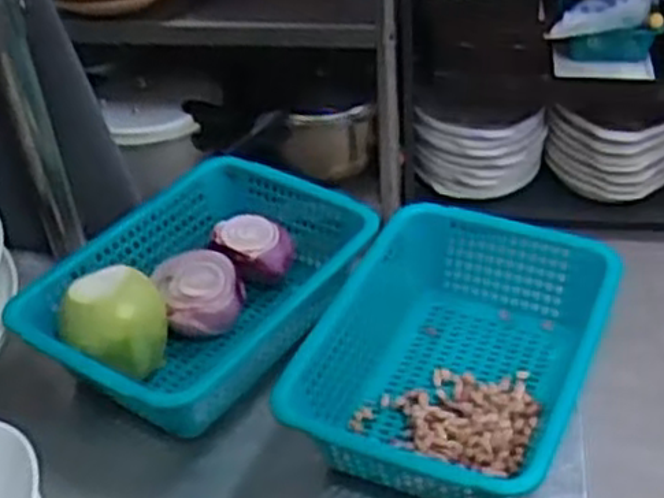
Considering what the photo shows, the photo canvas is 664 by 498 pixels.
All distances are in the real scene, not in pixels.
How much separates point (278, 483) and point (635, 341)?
1.290 metres

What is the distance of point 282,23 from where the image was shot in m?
1.985

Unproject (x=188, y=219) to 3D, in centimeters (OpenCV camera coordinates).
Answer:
(-14.7, -3.0, 96.8)

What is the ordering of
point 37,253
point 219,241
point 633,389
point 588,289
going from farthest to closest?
1. point 633,389
2. point 37,253
3. point 219,241
4. point 588,289

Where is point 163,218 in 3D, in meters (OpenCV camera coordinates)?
(-0.168, -0.031, 0.942)

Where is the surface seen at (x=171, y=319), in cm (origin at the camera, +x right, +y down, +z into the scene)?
(-14.8, 6.6, 87.2)

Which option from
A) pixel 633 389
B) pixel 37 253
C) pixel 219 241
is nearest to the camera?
pixel 219 241

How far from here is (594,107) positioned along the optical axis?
6.911 ft

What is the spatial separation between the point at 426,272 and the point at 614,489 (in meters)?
0.972

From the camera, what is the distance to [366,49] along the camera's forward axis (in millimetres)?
2011

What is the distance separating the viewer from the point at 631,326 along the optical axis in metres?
1.893

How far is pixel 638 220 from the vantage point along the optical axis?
7.541 feet

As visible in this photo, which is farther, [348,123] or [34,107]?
[348,123]

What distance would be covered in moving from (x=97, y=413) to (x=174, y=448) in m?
0.087

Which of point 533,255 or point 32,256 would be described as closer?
point 533,255

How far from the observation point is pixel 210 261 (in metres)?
0.901

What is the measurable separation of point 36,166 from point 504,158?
148.9 cm

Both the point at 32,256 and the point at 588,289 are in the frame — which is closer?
the point at 588,289

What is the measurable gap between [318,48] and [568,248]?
127.5 centimetres

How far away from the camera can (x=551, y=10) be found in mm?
1934

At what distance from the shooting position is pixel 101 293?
0.794 metres

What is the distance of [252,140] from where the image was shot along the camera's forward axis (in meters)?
2.086

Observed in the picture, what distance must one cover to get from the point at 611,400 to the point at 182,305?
1165mm
